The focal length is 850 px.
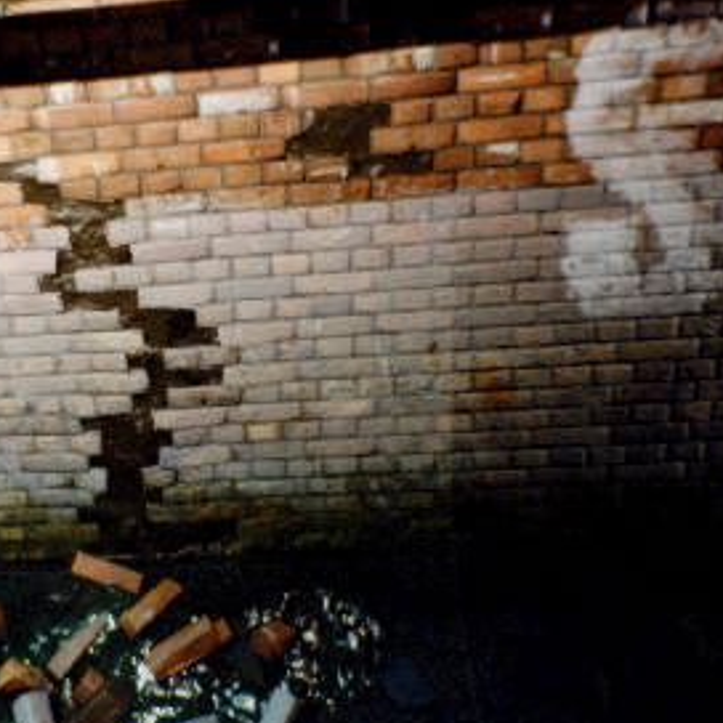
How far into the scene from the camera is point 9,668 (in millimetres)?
3389

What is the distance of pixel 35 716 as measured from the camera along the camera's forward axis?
10.9 ft

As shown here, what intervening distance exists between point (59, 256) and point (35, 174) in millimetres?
342

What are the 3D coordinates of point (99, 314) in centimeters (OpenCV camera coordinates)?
(-108, -19, 333)

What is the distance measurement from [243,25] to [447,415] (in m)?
1.78

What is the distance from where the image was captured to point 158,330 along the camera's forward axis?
3.41m

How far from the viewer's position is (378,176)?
3.24 metres

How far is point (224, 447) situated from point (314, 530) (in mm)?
571

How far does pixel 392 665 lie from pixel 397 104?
2.26 m

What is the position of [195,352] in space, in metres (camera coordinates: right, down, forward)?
(-0.70, -0.04, 3.43)

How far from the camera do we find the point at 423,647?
3.77 metres

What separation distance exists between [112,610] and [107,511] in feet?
1.39

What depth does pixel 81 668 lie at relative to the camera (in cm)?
354

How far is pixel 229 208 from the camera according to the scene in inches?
127

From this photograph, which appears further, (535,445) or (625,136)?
(535,445)

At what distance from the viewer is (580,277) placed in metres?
3.51

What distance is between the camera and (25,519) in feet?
12.2

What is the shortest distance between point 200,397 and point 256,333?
0.37 metres

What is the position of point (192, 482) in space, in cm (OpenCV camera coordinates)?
(-76, 53, 371)
